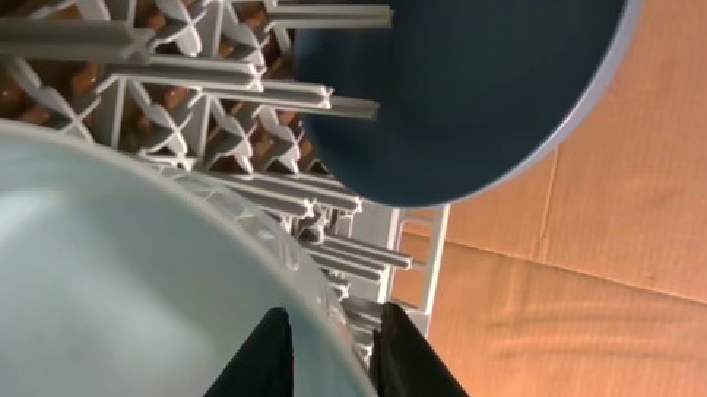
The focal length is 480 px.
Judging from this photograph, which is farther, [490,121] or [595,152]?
[595,152]

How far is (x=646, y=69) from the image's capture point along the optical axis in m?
0.424

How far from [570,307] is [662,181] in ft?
0.469

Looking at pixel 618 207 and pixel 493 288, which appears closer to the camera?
pixel 618 207

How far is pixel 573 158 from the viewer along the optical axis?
459 mm

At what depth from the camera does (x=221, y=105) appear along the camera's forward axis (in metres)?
0.261

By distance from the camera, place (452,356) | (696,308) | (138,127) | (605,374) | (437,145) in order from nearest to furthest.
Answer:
(138,127), (437,145), (696,308), (605,374), (452,356)

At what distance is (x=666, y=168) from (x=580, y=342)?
181 mm

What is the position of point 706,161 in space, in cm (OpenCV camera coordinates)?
(29.6, -3.2, 41.4)

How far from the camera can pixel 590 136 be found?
0.450 m

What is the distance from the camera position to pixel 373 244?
391 mm

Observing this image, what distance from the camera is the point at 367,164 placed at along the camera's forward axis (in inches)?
10.57

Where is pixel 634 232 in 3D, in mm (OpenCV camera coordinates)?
(253, 30, 446)

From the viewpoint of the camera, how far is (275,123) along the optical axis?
1.015 feet

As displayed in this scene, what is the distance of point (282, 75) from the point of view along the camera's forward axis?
0.307 meters

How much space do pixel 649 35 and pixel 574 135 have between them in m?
0.102

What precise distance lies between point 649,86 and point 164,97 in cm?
40.6

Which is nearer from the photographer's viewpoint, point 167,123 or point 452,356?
point 167,123

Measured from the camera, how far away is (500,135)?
228 millimetres

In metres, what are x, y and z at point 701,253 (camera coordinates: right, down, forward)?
(0.297, 0.046, 0.425)

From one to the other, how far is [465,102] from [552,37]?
0.051 meters

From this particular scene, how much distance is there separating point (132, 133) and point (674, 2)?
444 millimetres

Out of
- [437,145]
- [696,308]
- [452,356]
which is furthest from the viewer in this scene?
[452,356]
